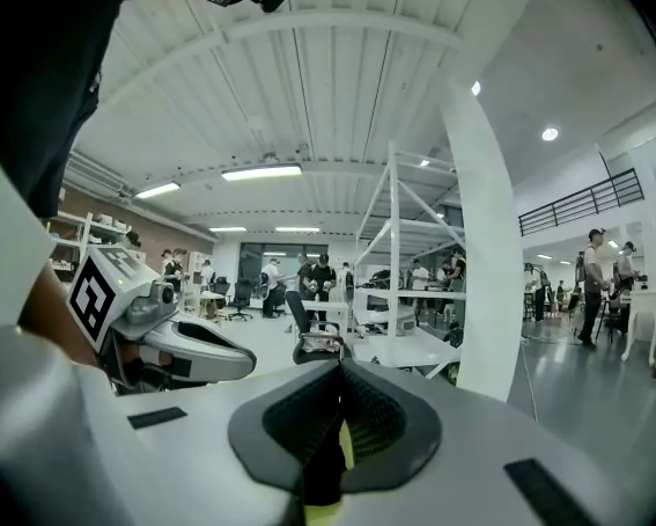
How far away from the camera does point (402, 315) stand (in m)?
1.41

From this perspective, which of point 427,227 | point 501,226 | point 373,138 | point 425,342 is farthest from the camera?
point 373,138

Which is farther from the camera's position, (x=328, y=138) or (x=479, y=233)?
(x=328, y=138)

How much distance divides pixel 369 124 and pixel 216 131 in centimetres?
193.8

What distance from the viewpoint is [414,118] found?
5.051 feet

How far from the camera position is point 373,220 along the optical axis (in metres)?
2.05

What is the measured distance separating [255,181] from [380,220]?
249.2 centimetres

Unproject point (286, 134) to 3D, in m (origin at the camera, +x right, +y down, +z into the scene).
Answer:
(-0.556, -1.662, 2.007)

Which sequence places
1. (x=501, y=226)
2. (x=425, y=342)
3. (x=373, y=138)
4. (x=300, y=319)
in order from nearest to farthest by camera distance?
(x=501, y=226) → (x=425, y=342) → (x=300, y=319) → (x=373, y=138)

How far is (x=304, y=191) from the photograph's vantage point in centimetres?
346.9

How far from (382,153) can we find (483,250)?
2.12 m

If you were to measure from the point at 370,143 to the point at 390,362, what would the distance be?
2.47 meters

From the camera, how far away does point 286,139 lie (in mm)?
2088

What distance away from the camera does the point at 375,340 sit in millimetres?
1320

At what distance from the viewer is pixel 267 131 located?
1931 millimetres

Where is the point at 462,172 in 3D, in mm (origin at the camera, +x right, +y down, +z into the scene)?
(828, -587, 866)

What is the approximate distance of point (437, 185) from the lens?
46.52 inches

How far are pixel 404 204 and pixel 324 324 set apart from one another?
151.0 centimetres

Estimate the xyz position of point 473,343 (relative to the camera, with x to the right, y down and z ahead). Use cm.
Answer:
(77.5, 42.2, 70.4)

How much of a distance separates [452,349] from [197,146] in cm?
383.1

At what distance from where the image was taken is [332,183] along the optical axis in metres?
3.12

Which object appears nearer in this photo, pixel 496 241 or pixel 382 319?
pixel 496 241

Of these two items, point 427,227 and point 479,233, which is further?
point 427,227
